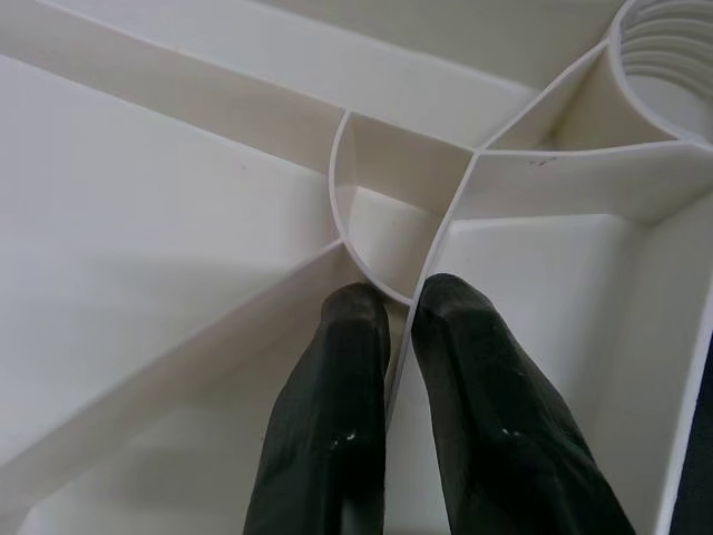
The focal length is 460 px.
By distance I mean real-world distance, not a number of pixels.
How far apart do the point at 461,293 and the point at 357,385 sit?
0.099 feet

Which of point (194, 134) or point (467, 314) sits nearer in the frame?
point (467, 314)

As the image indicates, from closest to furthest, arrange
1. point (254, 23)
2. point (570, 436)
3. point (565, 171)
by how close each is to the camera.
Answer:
point (570, 436) < point (565, 171) < point (254, 23)

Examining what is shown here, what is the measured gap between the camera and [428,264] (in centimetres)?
10.4

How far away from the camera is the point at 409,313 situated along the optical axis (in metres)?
0.09

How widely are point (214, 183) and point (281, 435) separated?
96mm

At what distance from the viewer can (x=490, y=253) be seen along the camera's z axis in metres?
0.12

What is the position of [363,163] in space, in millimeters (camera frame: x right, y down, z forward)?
(1, -28, 123)

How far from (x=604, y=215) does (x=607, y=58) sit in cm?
3.9

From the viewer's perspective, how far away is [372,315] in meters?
0.08

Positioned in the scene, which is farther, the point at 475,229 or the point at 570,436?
the point at 475,229

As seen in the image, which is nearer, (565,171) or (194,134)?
(565,171)

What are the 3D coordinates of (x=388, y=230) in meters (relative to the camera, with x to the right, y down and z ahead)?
(0.008, -0.010, 0.121)

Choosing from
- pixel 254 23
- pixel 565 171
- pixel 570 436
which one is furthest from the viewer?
pixel 254 23

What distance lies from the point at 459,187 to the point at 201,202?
0.08 meters

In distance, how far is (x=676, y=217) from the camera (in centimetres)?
11.0

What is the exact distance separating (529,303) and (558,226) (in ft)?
0.08

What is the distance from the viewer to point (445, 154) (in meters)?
0.11

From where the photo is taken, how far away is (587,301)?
0.12 m

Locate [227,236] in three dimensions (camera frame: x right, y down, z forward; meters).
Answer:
(-0.038, -0.008, 0.129)

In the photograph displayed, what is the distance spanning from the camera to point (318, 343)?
0.07 m

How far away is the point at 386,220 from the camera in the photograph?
0.404 ft

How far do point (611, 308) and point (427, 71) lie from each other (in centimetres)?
8.8
